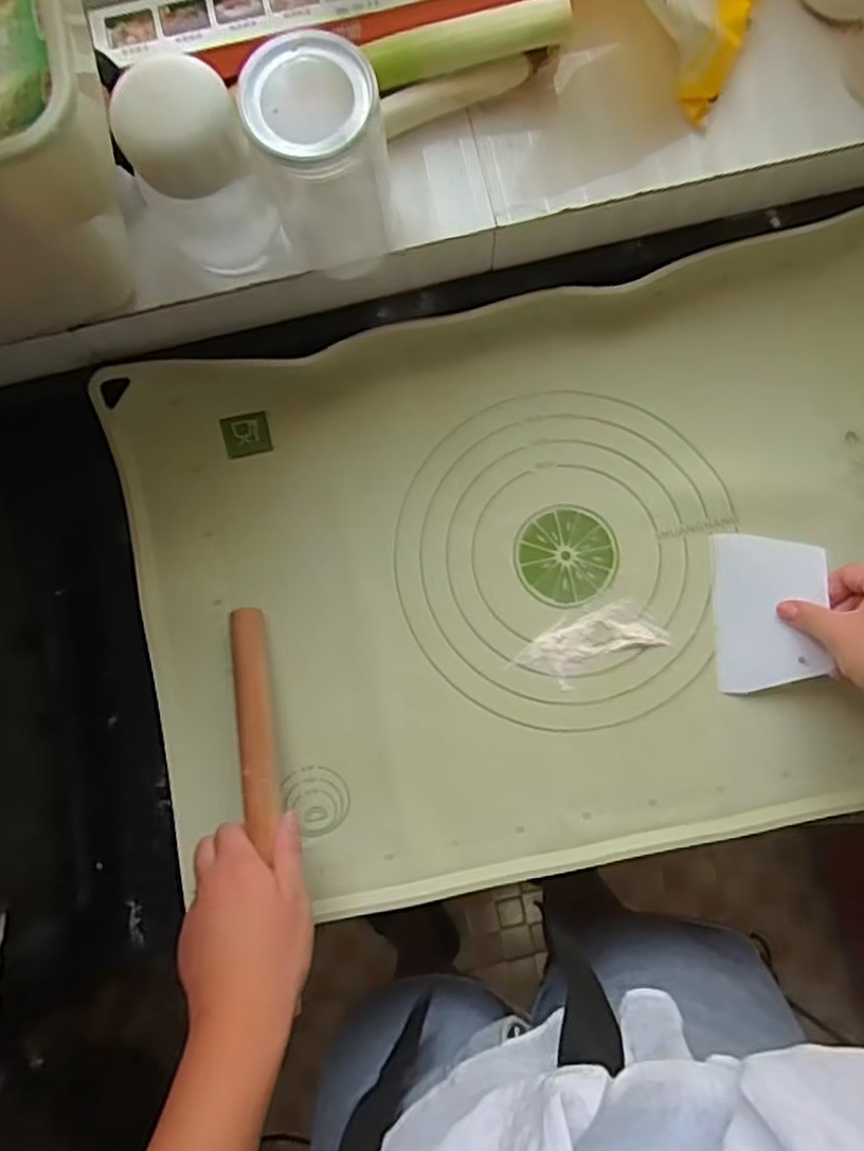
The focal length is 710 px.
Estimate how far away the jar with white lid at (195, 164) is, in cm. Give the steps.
Edge pixels: (143, 57), (248, 275)
True size ≈ 14.7 cm
Apparent size = √((248 − 143)² + (275 − 57)²) = 242 px
Distance = focal length × true size ÷ apparent size = 710 × 14.7 ÷ 242 = 43.1 cm
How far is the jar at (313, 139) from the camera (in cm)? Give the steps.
Edge pixels: (295, 31), (346, 279)
True size ≈ 15.2 cm
Apparent size = √((346 − 295)² + (279 − 31)²) = 253 px
Distance = focal length × true size ÷ apparent size = 710 × 15.2 ÷ 253 = 42.7 cm
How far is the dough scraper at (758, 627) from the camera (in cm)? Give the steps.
Edge pixels: (750, 534), (750, 695)
True size ≈ 11.9 cm
Apparent size = 695 − 534 = 161 px
Distance = focal length × true size ÷ apparent size = 710 × 11.9 ÷ 161 = 52.5 cm
